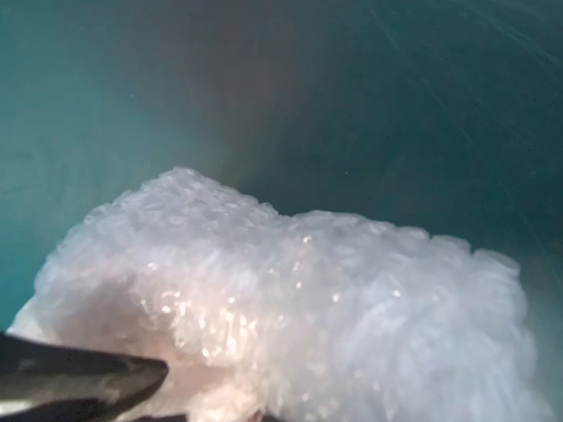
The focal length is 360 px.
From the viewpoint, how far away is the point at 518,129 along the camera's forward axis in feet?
0.405

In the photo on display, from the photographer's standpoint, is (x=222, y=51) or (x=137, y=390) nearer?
(x=137, y=390)

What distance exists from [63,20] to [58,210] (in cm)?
9.8

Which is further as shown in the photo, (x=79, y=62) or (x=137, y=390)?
(x=79, y=62)

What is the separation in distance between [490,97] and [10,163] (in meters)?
0.262

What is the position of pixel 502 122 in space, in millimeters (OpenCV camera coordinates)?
(80, -30, 125)

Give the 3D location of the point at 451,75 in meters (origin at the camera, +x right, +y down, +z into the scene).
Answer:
(0.064, -0.048, 0.131)

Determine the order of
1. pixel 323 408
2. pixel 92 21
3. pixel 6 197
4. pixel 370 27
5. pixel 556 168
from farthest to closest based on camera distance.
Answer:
pixel 6 197 → pixel 92 21 → pixel 370 27 → pixel 556 168 → pixel 323 408

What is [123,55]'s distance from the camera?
190 millimetres

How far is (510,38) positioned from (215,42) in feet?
0.399

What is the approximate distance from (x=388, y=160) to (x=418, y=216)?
0.94 inches

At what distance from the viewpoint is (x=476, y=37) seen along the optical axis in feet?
0.413

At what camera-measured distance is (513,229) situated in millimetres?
127

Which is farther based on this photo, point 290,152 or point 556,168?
point 290,152

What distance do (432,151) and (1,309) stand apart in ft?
0.902

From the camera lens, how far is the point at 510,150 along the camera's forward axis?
0.410 ft

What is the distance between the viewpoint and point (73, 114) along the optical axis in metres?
0.208

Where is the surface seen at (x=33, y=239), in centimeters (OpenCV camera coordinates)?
(-14.7, 1.5, 23.1)

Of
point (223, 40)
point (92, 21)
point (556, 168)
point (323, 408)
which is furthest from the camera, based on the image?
point (92, 21)

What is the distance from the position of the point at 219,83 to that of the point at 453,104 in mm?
102

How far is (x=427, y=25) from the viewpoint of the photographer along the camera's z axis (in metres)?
0.132

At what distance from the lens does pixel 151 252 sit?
0.105 meters

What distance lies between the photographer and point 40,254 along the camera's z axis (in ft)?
0.754
